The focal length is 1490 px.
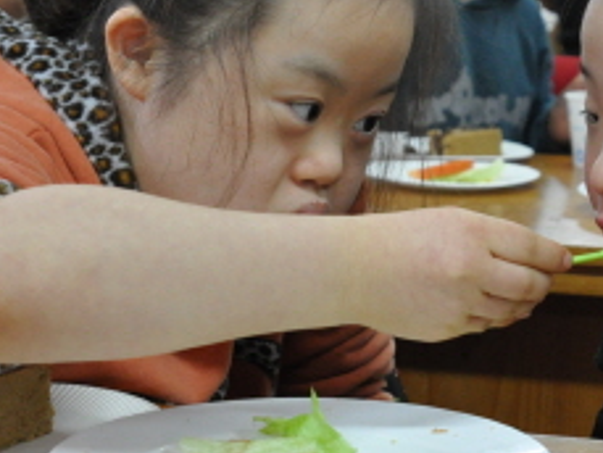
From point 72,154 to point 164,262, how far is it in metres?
0.30

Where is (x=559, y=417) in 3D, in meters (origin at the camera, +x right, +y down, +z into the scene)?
(0.35, 0.26, 2.03)

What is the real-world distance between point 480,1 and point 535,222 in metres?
1.07

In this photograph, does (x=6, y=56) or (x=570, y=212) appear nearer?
(x=6, y=56)

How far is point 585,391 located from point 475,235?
43.7 inches

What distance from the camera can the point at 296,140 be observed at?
3.83 feet

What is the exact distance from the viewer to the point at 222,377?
1238 mm

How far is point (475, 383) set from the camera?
81.4 inches

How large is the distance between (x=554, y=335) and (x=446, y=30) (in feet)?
2.53

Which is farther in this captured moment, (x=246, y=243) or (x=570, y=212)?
(x=570, y=212)

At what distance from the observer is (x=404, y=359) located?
208cm

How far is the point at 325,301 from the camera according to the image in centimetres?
93

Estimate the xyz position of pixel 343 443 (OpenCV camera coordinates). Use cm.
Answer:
(3, 14, 99)

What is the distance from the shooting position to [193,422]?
1.03 meters

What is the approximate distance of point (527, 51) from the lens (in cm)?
294

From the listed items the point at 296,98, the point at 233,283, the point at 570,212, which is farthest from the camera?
the point at 570,212

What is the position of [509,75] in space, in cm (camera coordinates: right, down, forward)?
(41, -30, 288)

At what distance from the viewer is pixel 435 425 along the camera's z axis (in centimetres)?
103

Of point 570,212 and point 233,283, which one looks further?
point 570,212

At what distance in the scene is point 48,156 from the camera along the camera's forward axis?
1139 millimetres

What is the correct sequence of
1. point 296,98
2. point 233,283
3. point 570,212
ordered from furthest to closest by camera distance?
point 570,212
point 296,98
point 233,283

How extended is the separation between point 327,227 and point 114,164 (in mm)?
331

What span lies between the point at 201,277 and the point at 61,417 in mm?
229
